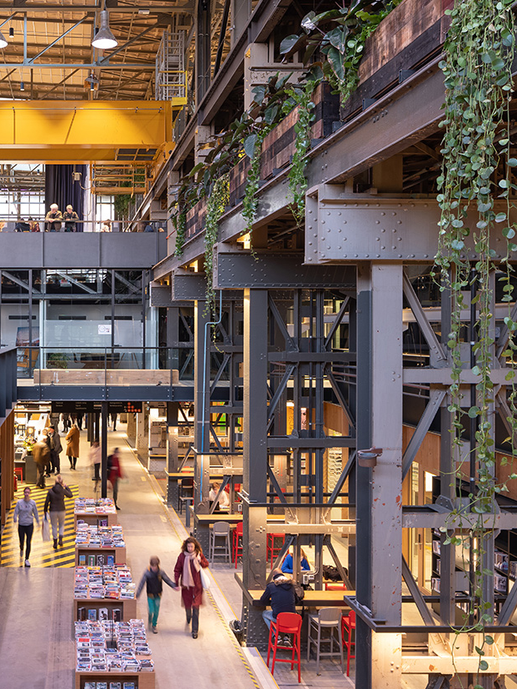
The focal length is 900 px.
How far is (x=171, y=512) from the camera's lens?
77.0 ft

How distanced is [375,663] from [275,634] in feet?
17.3

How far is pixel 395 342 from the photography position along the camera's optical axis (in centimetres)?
717

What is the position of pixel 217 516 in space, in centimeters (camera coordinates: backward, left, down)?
(-1858, 85, 357)

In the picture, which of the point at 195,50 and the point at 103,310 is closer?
the point at 195,50

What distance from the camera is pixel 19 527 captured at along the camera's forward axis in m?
18.0

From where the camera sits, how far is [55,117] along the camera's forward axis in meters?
21.1

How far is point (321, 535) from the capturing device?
1365cm

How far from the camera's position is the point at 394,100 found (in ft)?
17.9

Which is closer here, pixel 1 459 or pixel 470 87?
pixel 470 87

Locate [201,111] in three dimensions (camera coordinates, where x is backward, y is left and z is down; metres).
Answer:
(-15.73, 0.99, -3.99)

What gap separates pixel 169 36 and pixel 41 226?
840 centimetres

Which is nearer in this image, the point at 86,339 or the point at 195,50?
the point at 195,50

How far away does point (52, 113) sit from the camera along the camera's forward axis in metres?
21.1

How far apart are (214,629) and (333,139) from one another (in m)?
9.34

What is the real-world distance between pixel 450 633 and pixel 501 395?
191 cm

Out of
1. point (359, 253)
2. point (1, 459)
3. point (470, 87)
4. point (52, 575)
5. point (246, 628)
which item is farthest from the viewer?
point (1, 459)

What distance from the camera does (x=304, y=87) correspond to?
24.5 ft

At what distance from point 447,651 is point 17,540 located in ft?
50.8

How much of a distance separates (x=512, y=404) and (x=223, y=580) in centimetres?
1242

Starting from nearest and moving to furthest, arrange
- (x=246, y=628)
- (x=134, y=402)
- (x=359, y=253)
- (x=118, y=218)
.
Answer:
(x=359, y=253) < (x=246, y=628) < (x=134, y=402) < (x=118, y=218)

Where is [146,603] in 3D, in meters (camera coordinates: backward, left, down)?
(-15.52, 1.96, 4.53)

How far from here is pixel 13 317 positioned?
88.9 feet
